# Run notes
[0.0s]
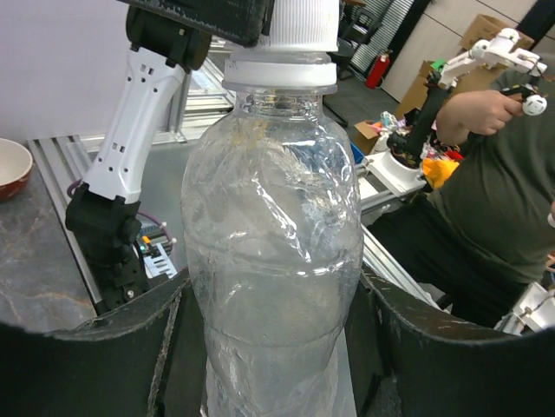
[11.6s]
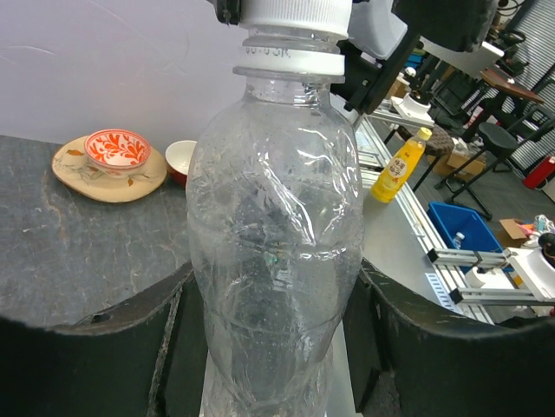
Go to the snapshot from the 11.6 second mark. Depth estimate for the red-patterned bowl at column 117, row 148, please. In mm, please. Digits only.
680
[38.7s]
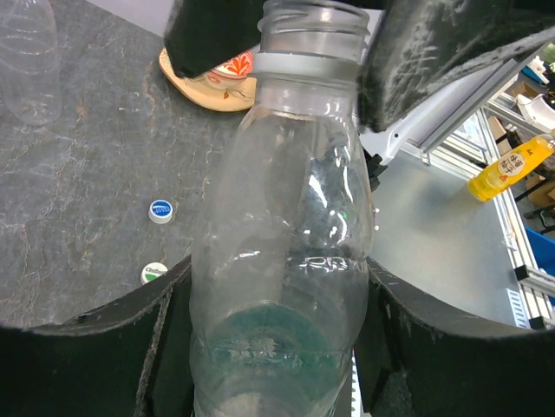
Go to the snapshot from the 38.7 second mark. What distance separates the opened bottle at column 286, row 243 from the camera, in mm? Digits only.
84
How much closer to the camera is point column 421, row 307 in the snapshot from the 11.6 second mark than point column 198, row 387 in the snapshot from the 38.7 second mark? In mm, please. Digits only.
21
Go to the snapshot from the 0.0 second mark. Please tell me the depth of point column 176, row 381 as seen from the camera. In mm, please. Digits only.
88
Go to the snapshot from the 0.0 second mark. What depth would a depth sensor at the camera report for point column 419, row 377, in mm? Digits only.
70
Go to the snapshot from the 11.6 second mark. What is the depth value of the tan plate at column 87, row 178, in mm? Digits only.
636
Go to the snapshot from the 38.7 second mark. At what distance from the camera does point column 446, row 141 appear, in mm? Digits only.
908
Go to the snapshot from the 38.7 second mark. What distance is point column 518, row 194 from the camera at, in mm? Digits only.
2435
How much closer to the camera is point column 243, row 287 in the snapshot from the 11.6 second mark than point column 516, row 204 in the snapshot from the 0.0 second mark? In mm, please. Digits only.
766
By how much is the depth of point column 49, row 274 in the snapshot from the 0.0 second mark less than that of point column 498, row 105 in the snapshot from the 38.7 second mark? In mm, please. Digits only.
640
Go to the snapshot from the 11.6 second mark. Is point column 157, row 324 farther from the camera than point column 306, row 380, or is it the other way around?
point column 306, row 380
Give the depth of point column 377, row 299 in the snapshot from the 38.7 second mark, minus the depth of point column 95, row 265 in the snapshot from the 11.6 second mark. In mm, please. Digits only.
-441
